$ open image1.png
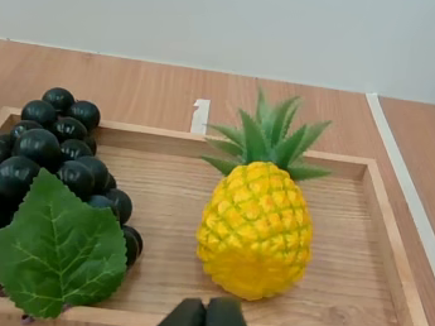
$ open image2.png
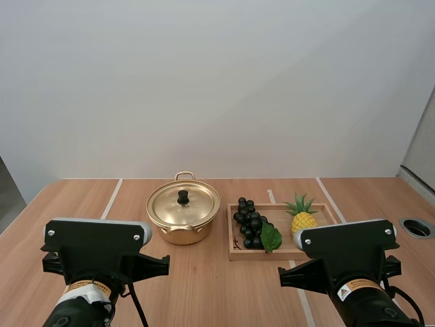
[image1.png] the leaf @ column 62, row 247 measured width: 5cm
